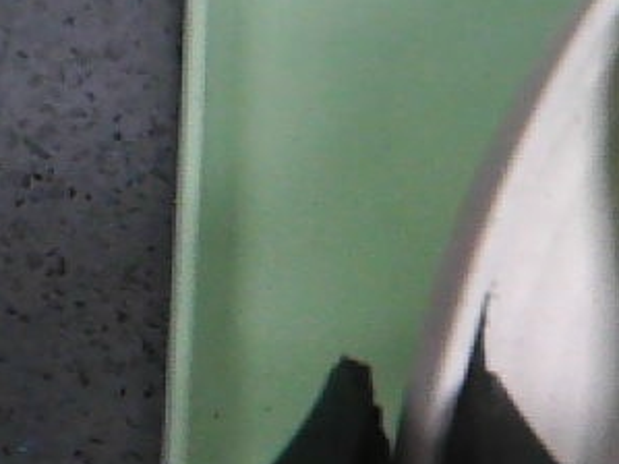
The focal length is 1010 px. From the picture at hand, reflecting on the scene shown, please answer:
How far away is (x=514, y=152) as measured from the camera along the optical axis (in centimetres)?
11.2

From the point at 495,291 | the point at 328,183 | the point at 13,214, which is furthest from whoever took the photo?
the point at 328,183

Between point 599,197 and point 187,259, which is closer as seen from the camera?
point 599,197

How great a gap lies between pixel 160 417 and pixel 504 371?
0.09 metres

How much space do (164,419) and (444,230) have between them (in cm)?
7.8

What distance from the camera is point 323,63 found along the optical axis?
231 mm

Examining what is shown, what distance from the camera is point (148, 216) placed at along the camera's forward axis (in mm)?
210

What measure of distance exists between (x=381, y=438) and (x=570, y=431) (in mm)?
48

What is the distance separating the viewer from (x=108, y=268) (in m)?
0.21

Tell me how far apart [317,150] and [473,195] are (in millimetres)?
114

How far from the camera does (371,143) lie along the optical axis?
234 mm

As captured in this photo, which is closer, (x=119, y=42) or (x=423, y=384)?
(x=423, y=384)

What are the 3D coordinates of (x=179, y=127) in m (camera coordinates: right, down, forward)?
(-0.027, -0.022, 0.215)

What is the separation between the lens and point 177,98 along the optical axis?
0.22 m

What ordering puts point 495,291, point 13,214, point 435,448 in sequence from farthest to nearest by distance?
point 13,214 > point 495,291 > point 435,448

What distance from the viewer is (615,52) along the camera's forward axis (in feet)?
0.48

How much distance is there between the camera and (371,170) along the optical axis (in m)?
0.23

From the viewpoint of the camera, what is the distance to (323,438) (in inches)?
4.05

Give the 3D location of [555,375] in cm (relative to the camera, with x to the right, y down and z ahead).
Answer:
(3.6, 2.1, 14.8)

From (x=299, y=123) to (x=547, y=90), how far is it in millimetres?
116

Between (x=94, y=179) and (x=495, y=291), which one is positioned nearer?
(x=495, y=291)

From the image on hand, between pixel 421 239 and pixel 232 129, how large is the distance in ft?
0.17

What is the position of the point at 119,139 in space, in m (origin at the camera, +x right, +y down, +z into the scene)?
(-0.038, -0.019, 0.209)
